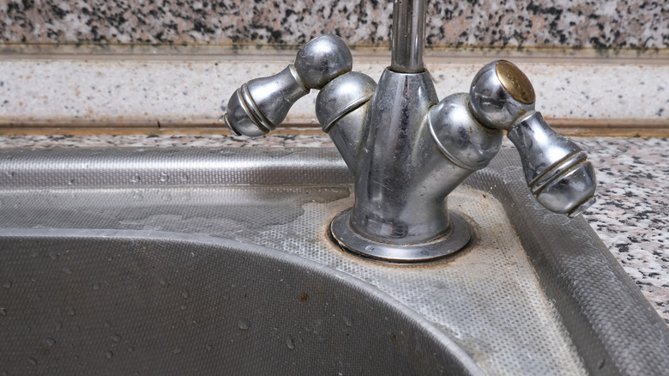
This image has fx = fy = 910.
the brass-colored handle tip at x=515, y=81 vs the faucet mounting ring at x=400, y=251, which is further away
the faucet mounting ring

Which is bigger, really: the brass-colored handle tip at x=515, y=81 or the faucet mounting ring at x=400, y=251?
the faucet mounting ring

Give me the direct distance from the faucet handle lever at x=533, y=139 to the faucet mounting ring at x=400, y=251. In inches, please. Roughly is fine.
3 inches

